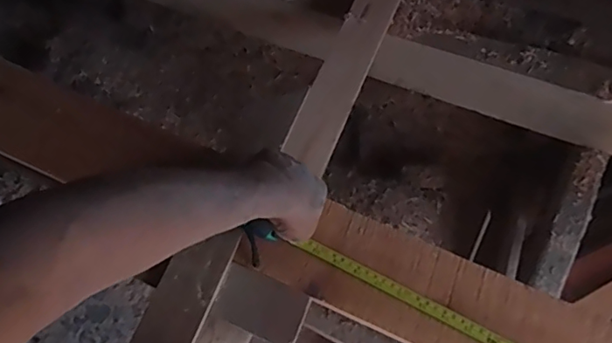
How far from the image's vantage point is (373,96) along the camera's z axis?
137.2cm

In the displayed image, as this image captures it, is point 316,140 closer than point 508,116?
Yes

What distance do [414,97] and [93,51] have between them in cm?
87.7

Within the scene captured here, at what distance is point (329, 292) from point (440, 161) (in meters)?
0.863

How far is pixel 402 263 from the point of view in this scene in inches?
24.20

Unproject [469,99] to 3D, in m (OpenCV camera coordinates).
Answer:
(0.266, -0.121, 0.891)

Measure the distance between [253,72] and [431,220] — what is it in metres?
0.598

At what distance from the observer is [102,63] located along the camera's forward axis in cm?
139.4

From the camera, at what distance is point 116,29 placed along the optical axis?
141.3 centimetres

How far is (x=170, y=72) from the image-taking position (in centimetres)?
139.8

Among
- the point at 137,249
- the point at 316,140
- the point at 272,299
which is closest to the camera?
the point at 137,249

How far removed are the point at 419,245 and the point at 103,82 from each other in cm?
106.7

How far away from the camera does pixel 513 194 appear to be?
138.2 centimetres

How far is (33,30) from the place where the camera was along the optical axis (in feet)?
4.614

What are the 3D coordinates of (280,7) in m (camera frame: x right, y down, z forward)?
(-0.045, -0.275, 0.861)

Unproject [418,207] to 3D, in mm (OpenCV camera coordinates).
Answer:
(252, 77, 1259)

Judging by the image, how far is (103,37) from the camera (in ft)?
4.573

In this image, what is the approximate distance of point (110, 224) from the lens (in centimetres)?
33.5

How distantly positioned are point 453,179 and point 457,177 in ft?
0.038

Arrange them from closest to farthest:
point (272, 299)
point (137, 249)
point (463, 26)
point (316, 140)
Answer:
1. point (137, 249)
2. point (272, 299)
3. point (316, 140)
4. point (463, 26)

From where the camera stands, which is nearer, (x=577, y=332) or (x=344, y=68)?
(x=577, y=332)

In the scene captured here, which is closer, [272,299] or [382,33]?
[272,299]

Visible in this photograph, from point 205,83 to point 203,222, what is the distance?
41.60 inches
